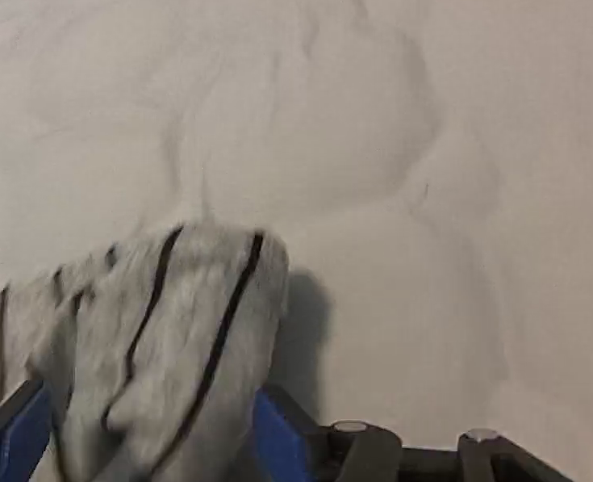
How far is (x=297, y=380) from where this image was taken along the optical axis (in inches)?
8.59

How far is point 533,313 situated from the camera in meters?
0.201

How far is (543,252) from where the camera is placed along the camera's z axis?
211mm

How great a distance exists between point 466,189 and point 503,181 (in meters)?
0.015

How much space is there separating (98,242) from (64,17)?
0.226 metres

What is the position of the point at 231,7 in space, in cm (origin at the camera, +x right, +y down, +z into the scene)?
(-3.4, -13.8, 34.2)

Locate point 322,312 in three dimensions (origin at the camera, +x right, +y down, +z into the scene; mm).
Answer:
(10, 26, 229)

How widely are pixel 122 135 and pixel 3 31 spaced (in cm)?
22.5

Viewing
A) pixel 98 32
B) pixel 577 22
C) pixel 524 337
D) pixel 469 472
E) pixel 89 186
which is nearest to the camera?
pixel 469 472

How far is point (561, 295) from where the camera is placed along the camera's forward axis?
0.201 meters

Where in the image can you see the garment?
[164,354]

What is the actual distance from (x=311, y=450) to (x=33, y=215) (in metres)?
0.276

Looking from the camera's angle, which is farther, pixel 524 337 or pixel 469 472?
pixel 524 337

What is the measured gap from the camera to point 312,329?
226mm

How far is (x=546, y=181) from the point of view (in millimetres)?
223

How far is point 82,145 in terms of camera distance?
33.2cm

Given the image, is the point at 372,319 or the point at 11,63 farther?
the point at 11,63

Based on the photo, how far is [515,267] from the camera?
0.696 ft
